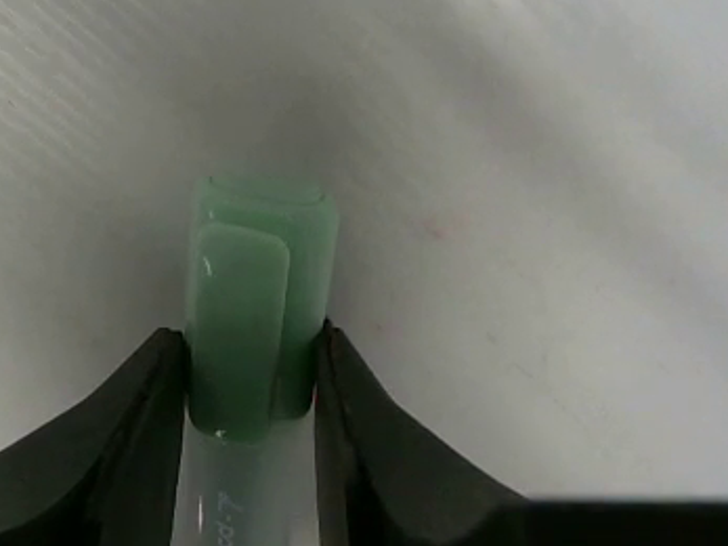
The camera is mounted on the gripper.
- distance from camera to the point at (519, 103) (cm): 13.8
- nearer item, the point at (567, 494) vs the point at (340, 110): point at (340, 110)
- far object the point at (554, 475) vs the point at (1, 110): point at (554, 475)
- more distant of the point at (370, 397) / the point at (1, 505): point at (370, 397)
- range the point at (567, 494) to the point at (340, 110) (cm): 9.3
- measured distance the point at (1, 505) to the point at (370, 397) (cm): 5.1
